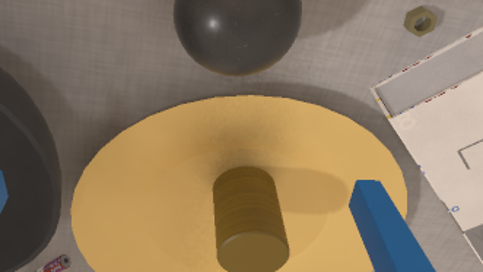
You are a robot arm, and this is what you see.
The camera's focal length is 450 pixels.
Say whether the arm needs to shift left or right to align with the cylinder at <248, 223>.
Pretty sure it's right.
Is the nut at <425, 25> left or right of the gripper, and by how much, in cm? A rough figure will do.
About 12 cm to the right, I think.
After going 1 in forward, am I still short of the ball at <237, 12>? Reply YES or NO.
YES
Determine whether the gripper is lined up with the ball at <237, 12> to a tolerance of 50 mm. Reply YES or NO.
YES
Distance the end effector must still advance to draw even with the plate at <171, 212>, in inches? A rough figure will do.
5 in or so.
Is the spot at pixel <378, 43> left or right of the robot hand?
right
